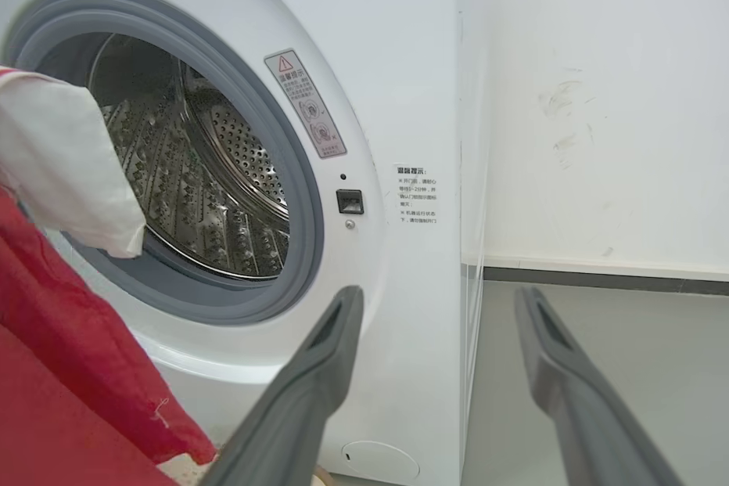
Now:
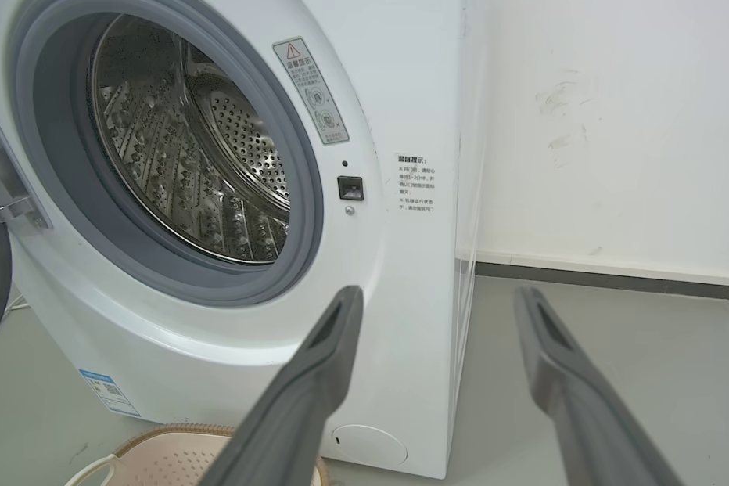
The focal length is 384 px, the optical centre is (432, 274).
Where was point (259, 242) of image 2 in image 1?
[264, 255]
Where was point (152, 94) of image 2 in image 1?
[152, 111]
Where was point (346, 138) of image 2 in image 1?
[343, 151]
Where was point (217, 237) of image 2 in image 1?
[222, 252]
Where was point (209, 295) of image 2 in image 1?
[212, 313]
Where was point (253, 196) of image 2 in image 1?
[257, 209]
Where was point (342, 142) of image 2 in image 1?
[340, 154]
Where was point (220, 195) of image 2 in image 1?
[224, 209]
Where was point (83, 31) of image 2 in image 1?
[76, 52]
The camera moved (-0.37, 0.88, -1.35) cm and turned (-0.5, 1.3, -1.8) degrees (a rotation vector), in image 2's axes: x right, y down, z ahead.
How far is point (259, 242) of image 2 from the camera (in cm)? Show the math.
Same point in image 1: (264, 255)
Lens distortion: small
Corrected for the turn = (264, 255) rotated by (0.5, -1.3, 1.8) degrees = (254, 246)
Shift in x = 254 - 259 = -5 px, too small to triangulate
Depth by eye: about 73.7 cm
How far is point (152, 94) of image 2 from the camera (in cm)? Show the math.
Same point in image 1: (152, 111)
Lens distortion: too large to triangulate
Depth by eye: about 62.3 cm
